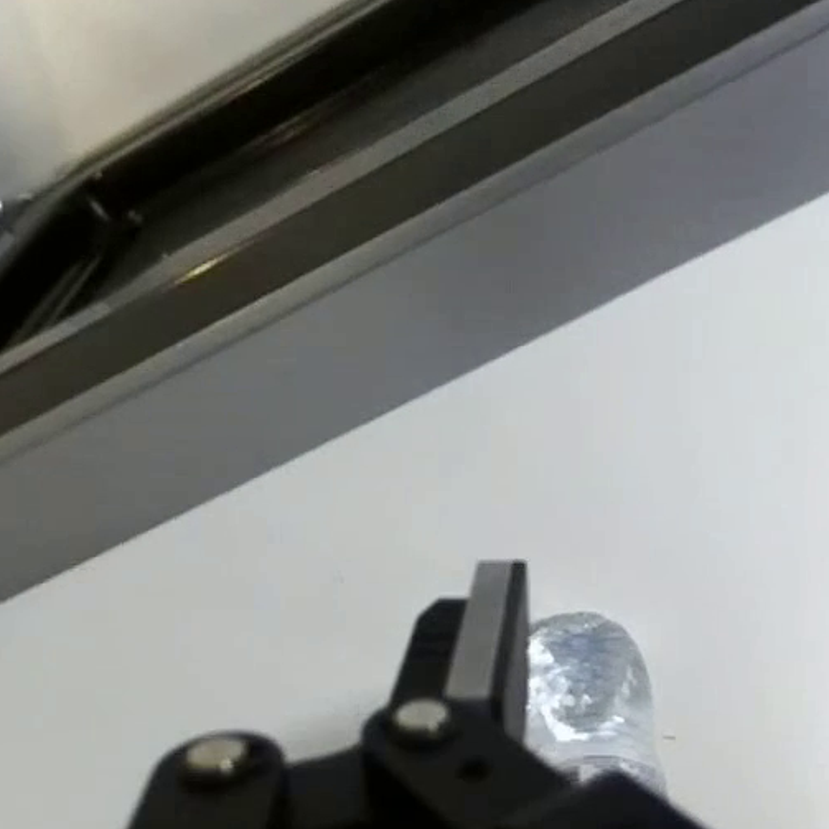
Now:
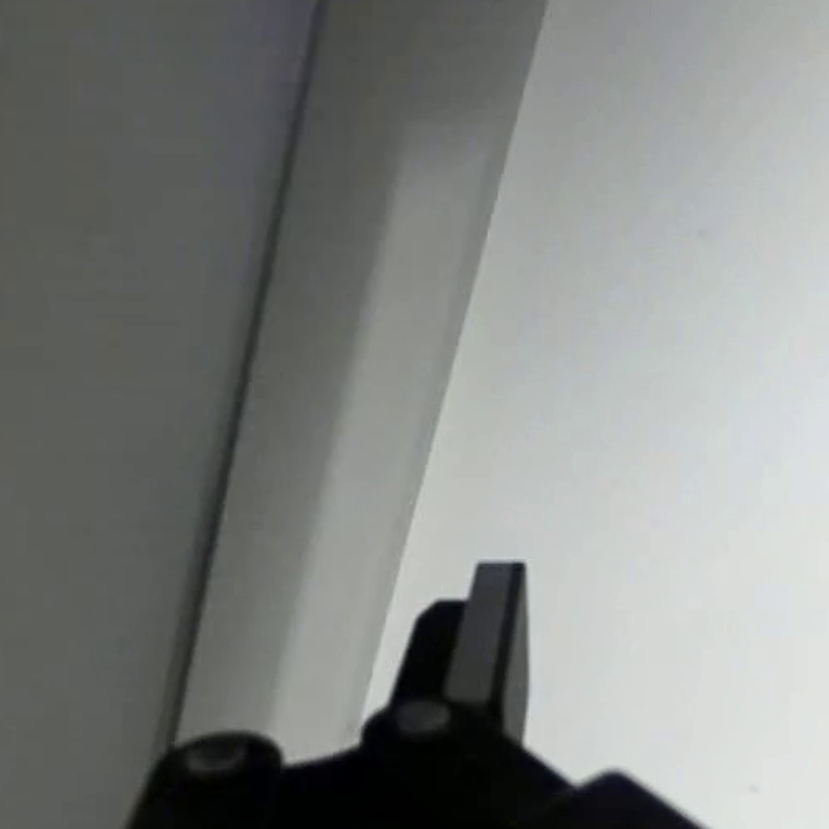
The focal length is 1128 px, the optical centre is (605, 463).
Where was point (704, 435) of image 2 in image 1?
out of view
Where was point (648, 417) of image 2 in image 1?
out of view
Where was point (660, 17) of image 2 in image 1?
out of view
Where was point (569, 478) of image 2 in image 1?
out of view
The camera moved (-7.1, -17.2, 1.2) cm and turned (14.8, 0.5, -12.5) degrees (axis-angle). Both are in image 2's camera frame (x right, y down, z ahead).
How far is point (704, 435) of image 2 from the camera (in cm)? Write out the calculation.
In image 1: out of view, so can't triangulate
Depth by eye ~ 37.0 cm
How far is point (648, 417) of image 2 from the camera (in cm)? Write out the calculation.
In image 1: out of view, so can't triangulate
Depth by eye ~ 36.8 cm
